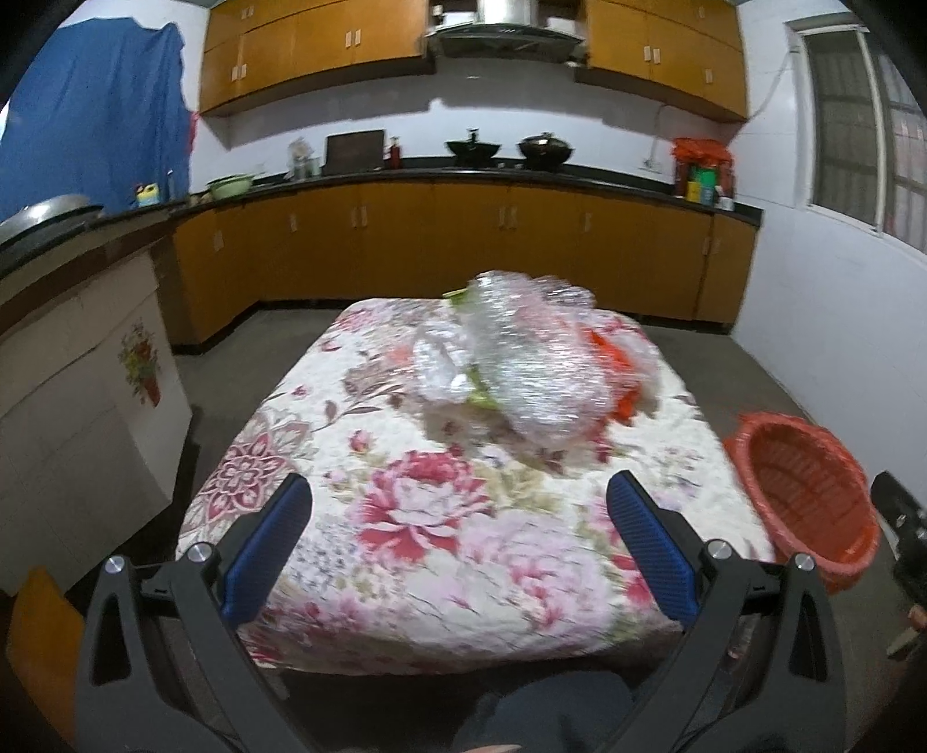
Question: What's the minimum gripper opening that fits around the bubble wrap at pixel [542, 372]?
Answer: 114 mm

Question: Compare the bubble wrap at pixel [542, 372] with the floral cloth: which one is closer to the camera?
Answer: the floral cloth

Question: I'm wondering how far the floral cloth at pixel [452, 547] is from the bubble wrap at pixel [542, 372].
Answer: 174 mm

